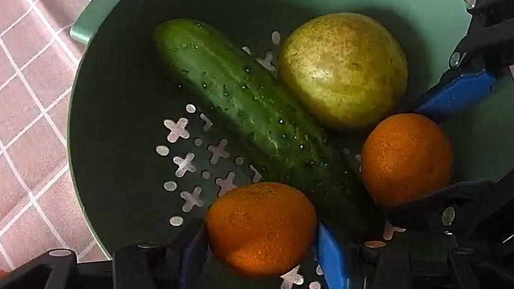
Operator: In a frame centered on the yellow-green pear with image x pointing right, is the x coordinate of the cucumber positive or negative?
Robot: negative
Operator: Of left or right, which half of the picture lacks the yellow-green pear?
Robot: left
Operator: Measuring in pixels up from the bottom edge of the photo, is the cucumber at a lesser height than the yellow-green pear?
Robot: yes
